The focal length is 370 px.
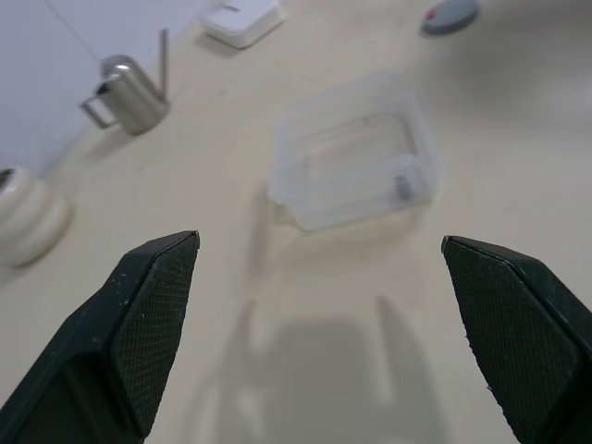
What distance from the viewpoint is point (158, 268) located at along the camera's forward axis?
7.4cm

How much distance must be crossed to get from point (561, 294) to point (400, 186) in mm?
182

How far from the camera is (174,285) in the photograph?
0.272 ft

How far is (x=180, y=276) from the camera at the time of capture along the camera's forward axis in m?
0.09

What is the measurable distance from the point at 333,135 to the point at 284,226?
0.09m

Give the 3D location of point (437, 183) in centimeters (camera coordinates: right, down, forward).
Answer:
(9.7, -2.7, 24.9)

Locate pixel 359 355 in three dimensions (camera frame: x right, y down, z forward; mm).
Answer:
(36, 76, 207)

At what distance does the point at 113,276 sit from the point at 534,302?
79 millimetres

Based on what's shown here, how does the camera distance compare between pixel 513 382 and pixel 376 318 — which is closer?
pixel 513 382

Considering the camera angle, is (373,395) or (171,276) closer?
(171,276)

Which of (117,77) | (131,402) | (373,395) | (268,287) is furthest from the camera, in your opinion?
(117,77)

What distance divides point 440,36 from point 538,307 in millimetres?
360

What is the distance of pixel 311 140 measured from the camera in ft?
1.05

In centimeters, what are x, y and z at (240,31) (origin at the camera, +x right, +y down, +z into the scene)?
(-8.2, -28.5, 53.7)

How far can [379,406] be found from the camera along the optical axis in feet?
0.60

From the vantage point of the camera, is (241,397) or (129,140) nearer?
(241,397)

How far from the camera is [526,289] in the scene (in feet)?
0.23

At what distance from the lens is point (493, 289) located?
0.08 metres

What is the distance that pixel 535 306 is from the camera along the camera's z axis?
6.6 centimetres

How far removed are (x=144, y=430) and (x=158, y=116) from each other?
1.765 feet

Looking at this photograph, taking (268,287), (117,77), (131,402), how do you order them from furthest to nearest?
1. (117,77)
2. (268,287)
3. (131,402)

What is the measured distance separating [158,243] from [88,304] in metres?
0.02

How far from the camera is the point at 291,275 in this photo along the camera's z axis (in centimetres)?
26.5
